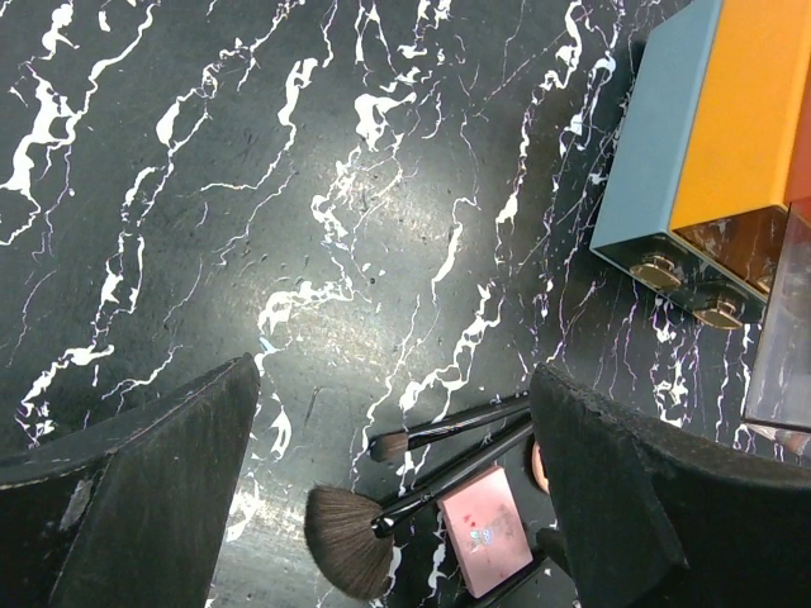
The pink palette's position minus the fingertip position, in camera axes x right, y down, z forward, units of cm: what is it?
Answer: [5.9, 12.2, 19.1]
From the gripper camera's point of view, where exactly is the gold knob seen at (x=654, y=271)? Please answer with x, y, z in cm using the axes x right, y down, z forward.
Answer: [20.1, -2.8, 38.4]
